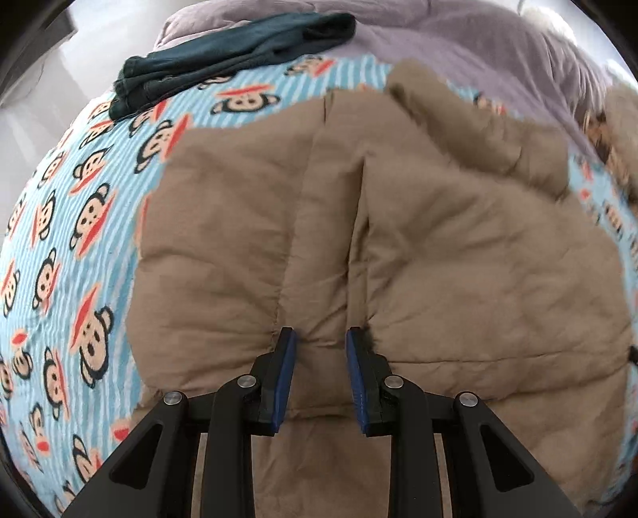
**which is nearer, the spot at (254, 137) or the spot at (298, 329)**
spot at (298, 329)

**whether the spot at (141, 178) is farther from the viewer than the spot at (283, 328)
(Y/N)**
Y.

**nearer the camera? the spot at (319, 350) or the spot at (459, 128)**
spot at (319, 350)

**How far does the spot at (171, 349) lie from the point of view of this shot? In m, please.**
0.105

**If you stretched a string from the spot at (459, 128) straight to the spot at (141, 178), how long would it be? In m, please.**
0.292

